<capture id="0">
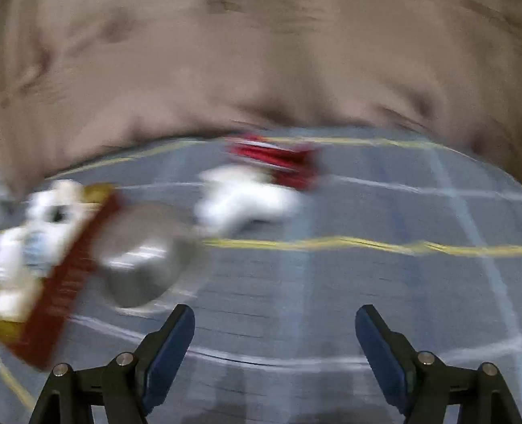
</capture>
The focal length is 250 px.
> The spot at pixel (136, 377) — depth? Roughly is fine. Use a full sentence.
The distance between the lens and the spot at pixel (136, 377) is 0.06m.
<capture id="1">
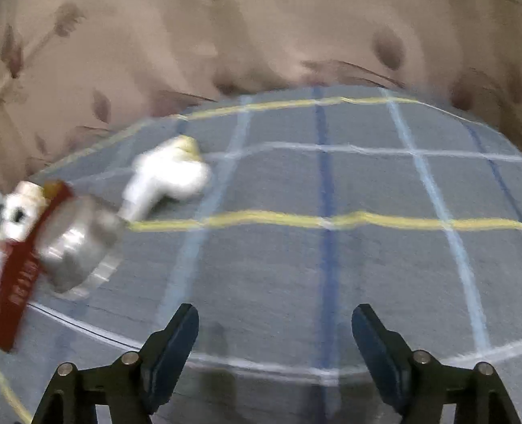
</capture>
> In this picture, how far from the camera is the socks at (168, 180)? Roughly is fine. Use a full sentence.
From where the picture was taken, the socks at (168, 180) are about 0.22m away.
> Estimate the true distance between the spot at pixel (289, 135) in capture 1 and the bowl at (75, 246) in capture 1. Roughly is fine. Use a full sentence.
The Euclidean distance from the spot at pixel (289, 135) in capture 1 to the bowl at (75, 246) in capture 1 measures 0.25m.
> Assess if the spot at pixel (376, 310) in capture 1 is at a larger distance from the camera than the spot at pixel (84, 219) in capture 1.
no
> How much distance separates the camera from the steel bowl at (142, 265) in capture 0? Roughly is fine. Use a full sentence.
The steel bowl at (142, 265) in capture 0 has a depth from the camera of 0.18m.
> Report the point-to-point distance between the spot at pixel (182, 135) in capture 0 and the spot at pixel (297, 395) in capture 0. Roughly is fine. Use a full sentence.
distance from the spot at pixel (182, 135) in capture 0 to the spot at pixel (297, 395) in capture 0 is roughly 0.45m
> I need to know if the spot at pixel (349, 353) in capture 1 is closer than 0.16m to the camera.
yes
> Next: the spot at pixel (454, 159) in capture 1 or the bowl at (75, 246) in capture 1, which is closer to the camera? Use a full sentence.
Between the spot at pixel (454, 159) in capture 1 and the bowl at (75, 246) in capture 1, the one closer to the camera is the bowl at (75, 246) in capture 1.
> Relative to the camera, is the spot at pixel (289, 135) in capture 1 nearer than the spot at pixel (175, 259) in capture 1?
no
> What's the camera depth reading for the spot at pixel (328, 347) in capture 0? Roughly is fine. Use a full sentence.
The distance from the camera to the spot at pixel (328, 347) in capture 0 is 0.15m.
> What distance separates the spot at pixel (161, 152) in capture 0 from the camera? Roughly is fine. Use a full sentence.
From the look of it, the spot at pixel (161, 152) in capture 0 is 0.43m from the camera.
